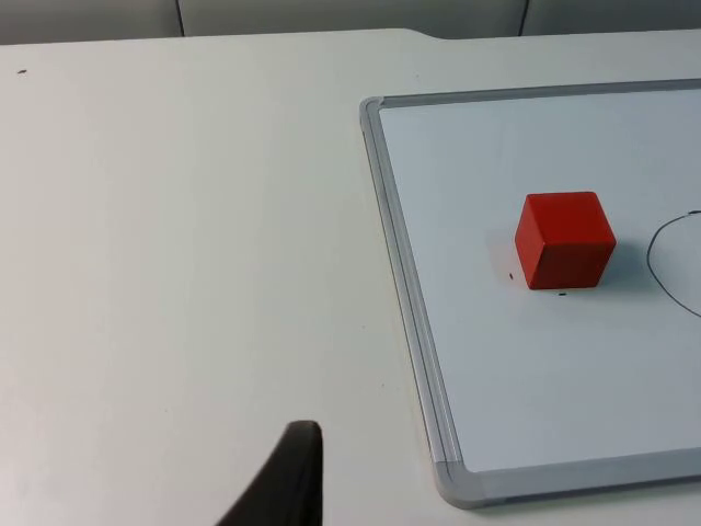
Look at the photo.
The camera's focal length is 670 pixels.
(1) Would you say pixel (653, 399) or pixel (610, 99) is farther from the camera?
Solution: pixel (610, 99)
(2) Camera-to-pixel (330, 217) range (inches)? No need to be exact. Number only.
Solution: 21
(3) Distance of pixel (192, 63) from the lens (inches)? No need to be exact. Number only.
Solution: 27
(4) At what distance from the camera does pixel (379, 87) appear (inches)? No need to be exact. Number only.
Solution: 26
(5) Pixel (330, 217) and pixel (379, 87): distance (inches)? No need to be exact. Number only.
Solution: 8
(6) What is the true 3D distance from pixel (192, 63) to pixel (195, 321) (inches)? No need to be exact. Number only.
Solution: 13
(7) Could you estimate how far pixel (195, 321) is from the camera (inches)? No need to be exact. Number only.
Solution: 19
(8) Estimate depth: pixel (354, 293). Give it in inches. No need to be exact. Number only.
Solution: 19
